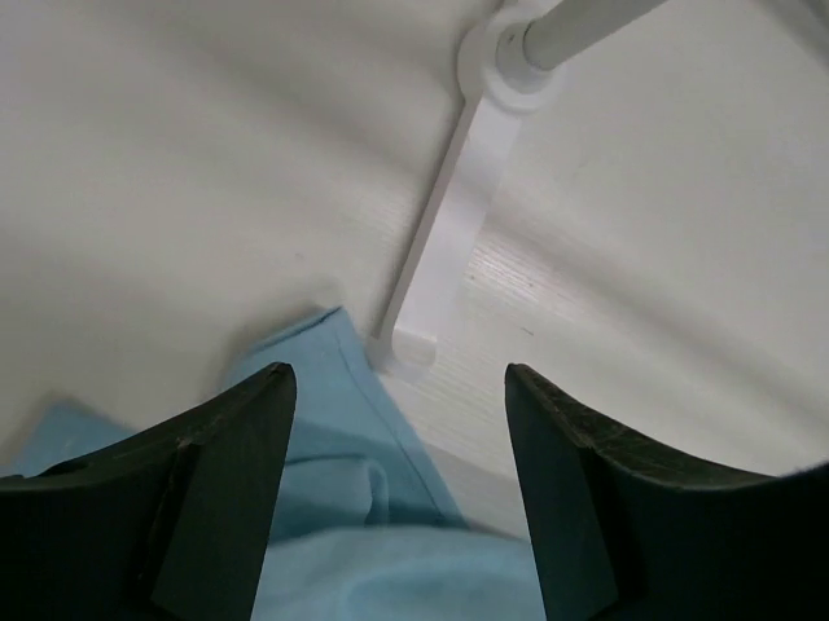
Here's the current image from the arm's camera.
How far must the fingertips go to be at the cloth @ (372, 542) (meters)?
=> 0.189 meters
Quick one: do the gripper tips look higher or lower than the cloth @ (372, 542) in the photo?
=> higher
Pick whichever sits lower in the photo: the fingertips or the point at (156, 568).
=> the point at (156, 568)
